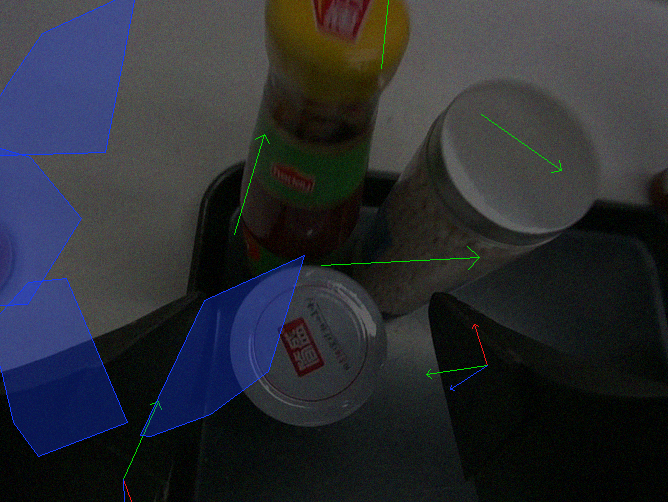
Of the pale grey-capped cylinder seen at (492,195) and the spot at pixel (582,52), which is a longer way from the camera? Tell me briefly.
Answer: That would be the spot at pixel (582,52).
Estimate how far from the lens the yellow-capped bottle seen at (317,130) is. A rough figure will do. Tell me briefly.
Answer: 11 centimetres from the camera.
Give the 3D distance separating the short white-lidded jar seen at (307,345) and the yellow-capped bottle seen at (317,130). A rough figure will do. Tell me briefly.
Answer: About 8 centimetres, straight-line.
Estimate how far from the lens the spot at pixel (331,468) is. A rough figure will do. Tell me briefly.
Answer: Looks like 24 centimetres.
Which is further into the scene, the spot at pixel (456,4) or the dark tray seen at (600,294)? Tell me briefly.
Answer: The spot at pixel (456,4) lies farther out.
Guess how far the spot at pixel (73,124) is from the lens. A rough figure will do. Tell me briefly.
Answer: Around 28 centimetres.
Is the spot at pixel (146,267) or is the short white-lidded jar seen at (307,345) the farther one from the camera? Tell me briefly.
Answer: The spot at pixel (146,267) is further.
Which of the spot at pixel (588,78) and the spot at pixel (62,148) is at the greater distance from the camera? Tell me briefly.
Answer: The spot at pixel (588,78), it's more distant.
